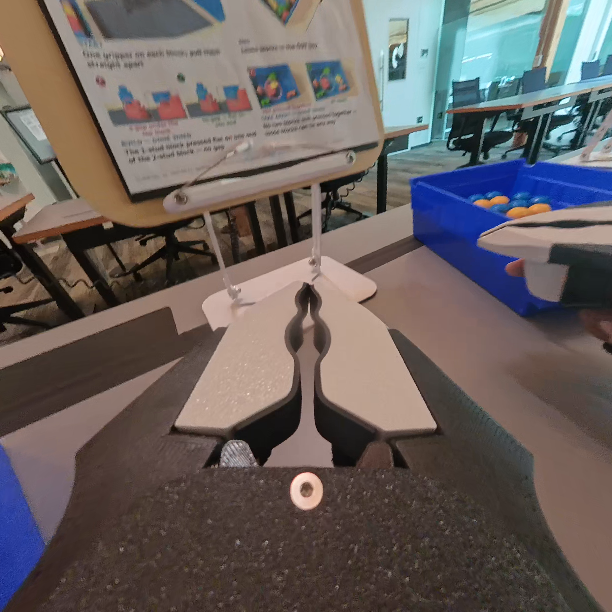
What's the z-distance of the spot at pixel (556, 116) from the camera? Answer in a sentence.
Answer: The picture puts the spot at pixel (556, 116) at a depth of 328.9 centimetres.
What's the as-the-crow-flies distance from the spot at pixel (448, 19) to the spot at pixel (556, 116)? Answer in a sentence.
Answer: A string stretched from the spot at pixel (448, 19) to the spot at pixel (556, 116) would measure 308.4 centimetres.
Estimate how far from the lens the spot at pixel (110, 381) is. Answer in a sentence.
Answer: Along the camera's viewing axis, the spot at pixel (110, 381) is 31.2 centimetres out.
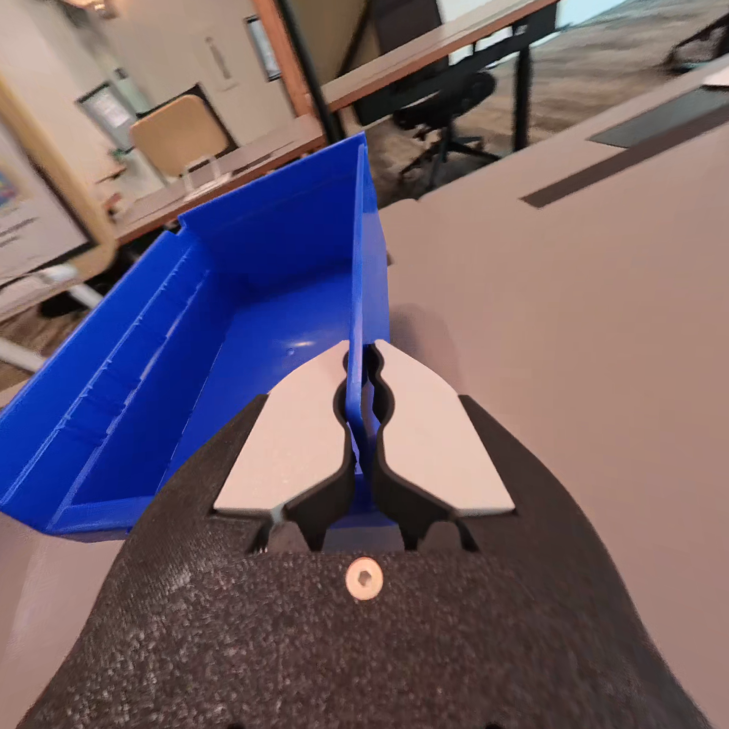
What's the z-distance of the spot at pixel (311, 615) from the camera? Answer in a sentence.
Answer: The picture puts the spot at pixel (311, 615) at a depth of 4.5 centimetres.
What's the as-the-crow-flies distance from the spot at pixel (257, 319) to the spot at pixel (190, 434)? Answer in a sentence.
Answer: A string stretched from the spot at pixel (257, 319) to the spot at pixel (190, 434) would measure 13.2 centimetres.
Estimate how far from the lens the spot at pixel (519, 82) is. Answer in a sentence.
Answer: Along the camera's viewing axis, the spot at pixel (519, 82) is 166.3 centimetres out.
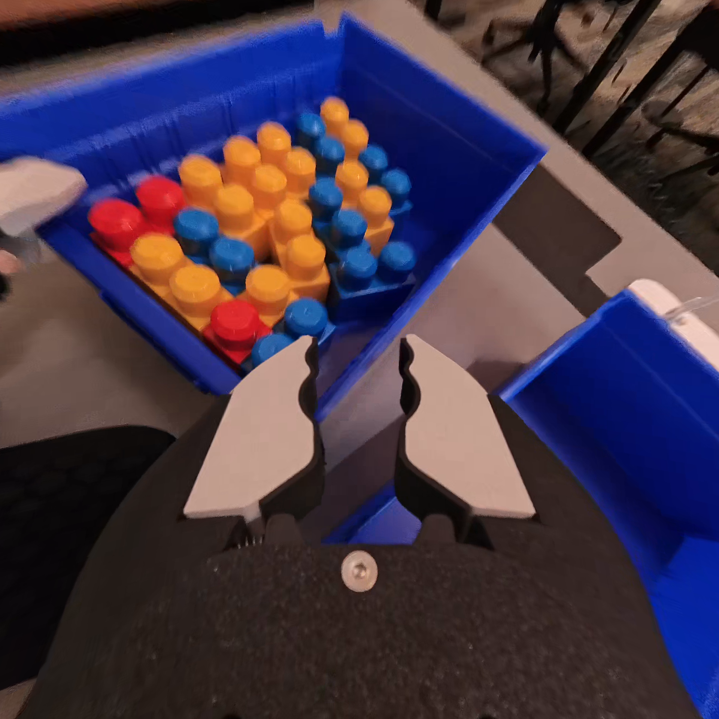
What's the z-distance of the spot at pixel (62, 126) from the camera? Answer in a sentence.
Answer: The picture puts the spot at pixel (62, 126) at a depth of 16.3 centimetres.
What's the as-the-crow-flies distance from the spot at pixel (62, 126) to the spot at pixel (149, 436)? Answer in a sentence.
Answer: A string stretched from the spot at pixel (62, 126) to the spot at pixel (149, 436) would measure 18.5 centimetres.
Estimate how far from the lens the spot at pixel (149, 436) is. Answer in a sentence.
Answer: Along the camera's viewing axis, the spot at pixel (149, 436) is 20.8 centimetres out.
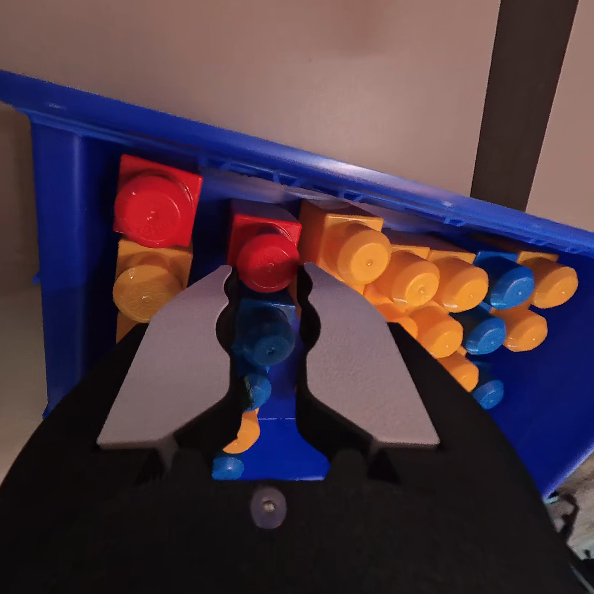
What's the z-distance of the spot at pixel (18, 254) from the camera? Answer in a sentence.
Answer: The picture puts the spot at pixel (18, 254) at a depth of 14.7 centimetres.
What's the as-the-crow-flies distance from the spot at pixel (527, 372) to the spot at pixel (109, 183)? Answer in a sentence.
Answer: A string stretched from the spot at pixel (527, 372) to the spot at pixel (109, 183) would measure 27.6 centimetres.
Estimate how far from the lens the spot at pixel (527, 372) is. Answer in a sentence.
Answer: Along the camera's viewing axis, the spot at pixel (527, 372) is 22.8 centimetres out.
